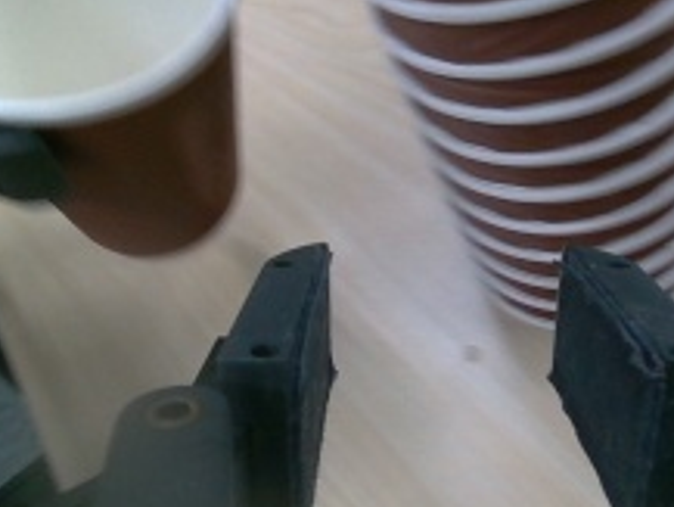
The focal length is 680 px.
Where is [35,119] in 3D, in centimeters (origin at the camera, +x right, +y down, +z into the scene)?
(-7.1, -3.2, 16.5)

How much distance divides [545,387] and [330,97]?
0.650 ft

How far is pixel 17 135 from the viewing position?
6.58 inches

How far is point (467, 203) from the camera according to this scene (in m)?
0.20

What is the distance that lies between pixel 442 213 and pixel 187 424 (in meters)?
0.22

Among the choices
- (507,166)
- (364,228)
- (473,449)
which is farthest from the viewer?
(364,228)

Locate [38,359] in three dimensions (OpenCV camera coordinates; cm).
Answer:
(-13.8, 4.9, 32.5)

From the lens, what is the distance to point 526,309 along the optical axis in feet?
0.76

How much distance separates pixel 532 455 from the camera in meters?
0.21

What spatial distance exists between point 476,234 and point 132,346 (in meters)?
0.17

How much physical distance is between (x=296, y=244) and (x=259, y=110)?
0.347ft

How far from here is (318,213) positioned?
1.011 ft

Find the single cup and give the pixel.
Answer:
[79, 38]

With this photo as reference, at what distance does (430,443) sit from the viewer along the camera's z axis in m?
0.22

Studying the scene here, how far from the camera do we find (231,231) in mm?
324

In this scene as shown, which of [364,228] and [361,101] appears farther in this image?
[361,101]

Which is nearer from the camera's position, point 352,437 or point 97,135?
point 97,135

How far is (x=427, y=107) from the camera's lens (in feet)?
0.57
